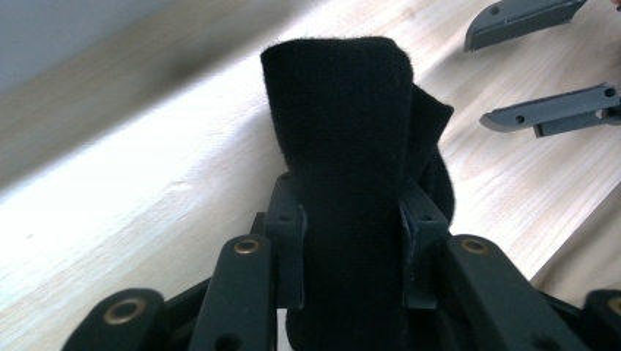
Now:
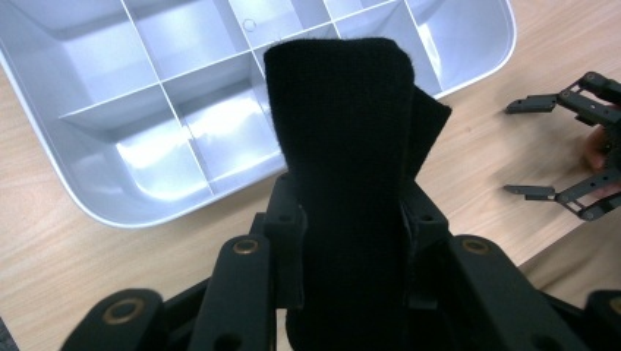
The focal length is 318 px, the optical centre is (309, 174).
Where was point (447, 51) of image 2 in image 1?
out of view
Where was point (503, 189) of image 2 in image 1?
[497, 126]
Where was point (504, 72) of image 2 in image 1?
out of view
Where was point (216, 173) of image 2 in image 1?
out of view
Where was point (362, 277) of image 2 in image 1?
moved
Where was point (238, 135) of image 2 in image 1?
out of view
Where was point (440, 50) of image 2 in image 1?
out of view
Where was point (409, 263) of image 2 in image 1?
on the gripper
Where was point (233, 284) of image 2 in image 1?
on the gripper
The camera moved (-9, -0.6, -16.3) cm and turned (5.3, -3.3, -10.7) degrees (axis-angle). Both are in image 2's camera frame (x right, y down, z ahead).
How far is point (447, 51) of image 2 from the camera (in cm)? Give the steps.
Match in image 1: out of view, so can't triangulate
Depth by eye ≈ 28.5 cm
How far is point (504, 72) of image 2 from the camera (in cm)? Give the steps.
Match in image 1: out of view, so can't triangulate
Depth by eye ≈ 32.7 cm
